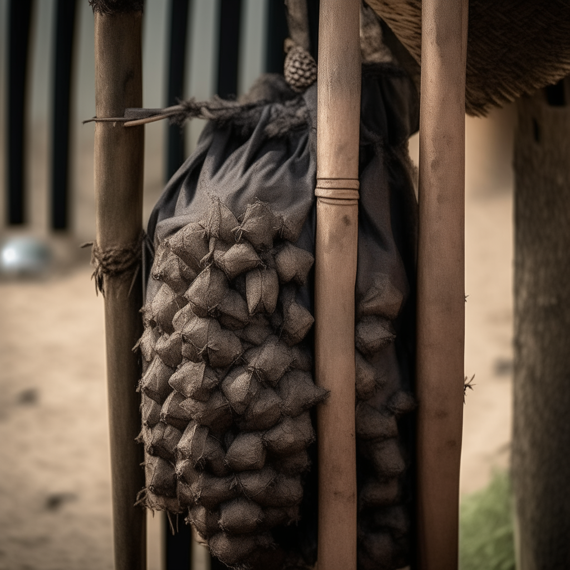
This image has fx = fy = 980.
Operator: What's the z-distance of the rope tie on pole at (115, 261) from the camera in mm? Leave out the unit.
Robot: 1082
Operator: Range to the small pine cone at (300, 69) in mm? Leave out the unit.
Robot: 1087
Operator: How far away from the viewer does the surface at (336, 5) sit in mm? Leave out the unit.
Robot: 945
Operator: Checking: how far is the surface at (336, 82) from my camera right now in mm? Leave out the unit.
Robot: 954
